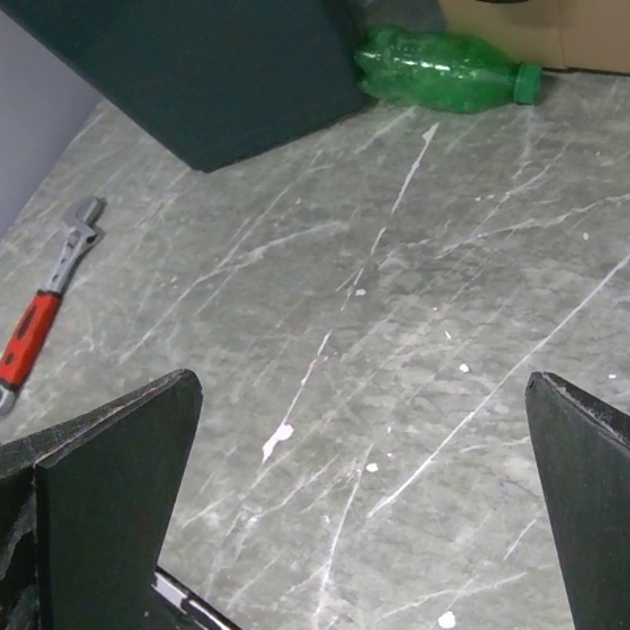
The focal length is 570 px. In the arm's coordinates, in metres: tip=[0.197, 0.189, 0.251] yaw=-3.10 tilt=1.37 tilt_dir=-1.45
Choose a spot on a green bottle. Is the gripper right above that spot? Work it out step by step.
Green bottle: pixel (441, 71)
Going straight down, the gripper lands at: (525, 514)
Error right in the picture ≈ -0.022 m
Error up in the picture ≈ 0.352 m
Picture right, in the arm's axes = (cos(yaw), sin(yaw)) = (cos(-3.10), sin(-3.10)) = (-0.999, -0.042)
Picture up, in the arm's axes = (-sin(yaw), cos(yaw)) = (0.042, -0.999)
Move = error right × picture right + error up × picture up = -0.022 × (-0.999, -0.042) + 0.352 × (0.042, -0.999) = (0.037, -0.351) m
Target = tip + move = (0.197, 0.189) + (0.037, -0.351) = (0.234, -0.162) m
Distance to move = √(0.037² + (-0.351)²) = 0.353 m
Lined up (within 0.02 m)? 0.353 ≥ 0.02, so no
